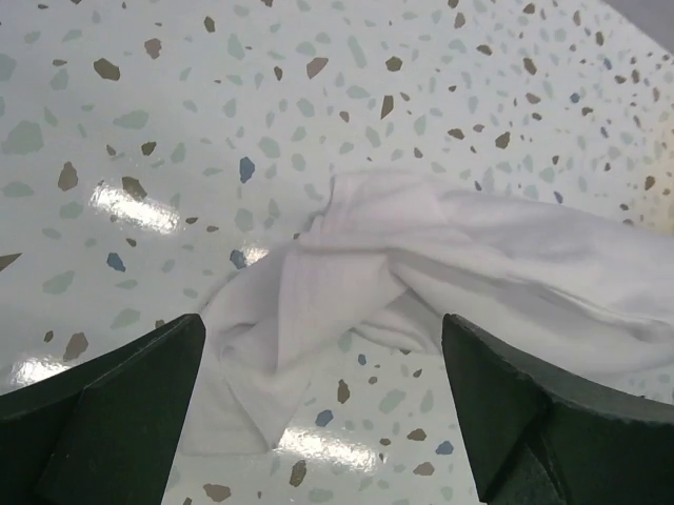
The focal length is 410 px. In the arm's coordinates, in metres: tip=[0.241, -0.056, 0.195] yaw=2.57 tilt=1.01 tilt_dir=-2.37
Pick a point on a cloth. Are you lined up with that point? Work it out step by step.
Cloth: at (405, 249)
Going straight down, the gripper lands at: (252, 315)
Error right in the picture ~ 0.109 m
Error up in the picture ~ 0.051 m
Picture right, in the arm's axes = (cos(yaw), sin(yaw)) = (cos(2.57), sin(2.57)) = (-0.841, 0.541)
Picture up, in the arm's axes = (-sin(yaw), cos(yaw)) = (-0.541, -0.841)
Move = error right * picture right + error up * picture up = 0.109 * (-0.841, 0.541) + 0.051 * (-0.541, -0.841) = (-0.119, 0.016) m
New position = tip + move = (0.241, -0.056) + (-0.119, 0.016) = (0.122, -0.040) m
Distance to move = sqrt((-0.119)**2 + 0.016**2) = 0.120 m
Lined up (within 0.02 m)? 0.120 >= 0.02, so no
